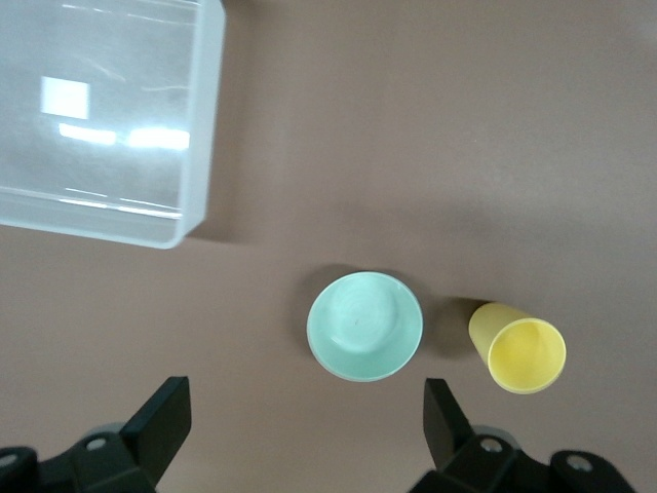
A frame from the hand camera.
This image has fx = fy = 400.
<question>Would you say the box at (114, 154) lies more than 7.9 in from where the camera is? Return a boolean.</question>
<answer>true</answer>
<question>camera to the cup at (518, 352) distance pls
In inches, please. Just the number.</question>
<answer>16.3</answer>
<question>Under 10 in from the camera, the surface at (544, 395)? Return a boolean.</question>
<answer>false</answer>
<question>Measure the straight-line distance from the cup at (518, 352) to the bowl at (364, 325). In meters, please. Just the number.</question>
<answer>0.165</answer>
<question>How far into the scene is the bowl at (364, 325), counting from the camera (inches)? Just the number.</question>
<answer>17.9</answer>
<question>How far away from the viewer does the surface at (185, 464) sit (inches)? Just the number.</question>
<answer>19.2</answer>
